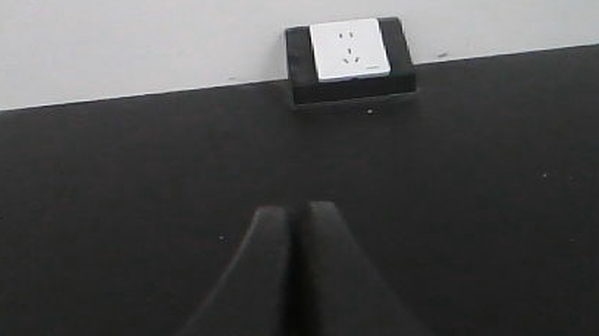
(1) How wide is the wall socket at pixel <348, 49>, for grasping purposes?
a: 9 cm b: 18 cm
Solution: a
